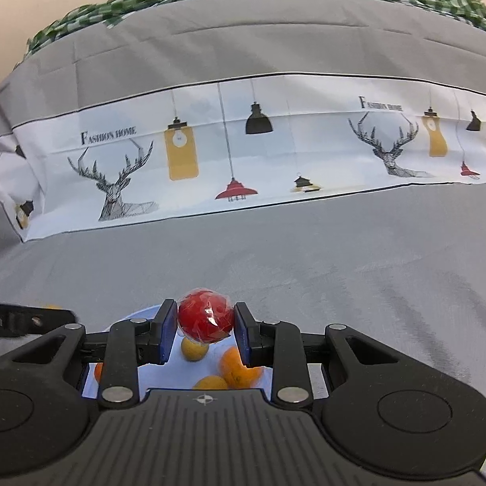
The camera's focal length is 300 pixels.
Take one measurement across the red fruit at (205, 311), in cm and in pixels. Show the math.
True size ≈ 2.7 cm
Opposite edges: (205, 289), (205, 343)
Size in pixels = 343 - 289 = 54 px
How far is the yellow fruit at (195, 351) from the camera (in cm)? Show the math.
True size ≈ 2.5 cm
Opposite edges: (180, 346), (205, 354)
Size in pixels = √((205 - 180)² + (354 - 346)²) = 26 px
Distance = focal length × true size / size in pixels = 300 × 2.5 / 26 = 28.8 cm
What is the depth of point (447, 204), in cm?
42.3
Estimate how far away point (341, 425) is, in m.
0.044
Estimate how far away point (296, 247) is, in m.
0.400
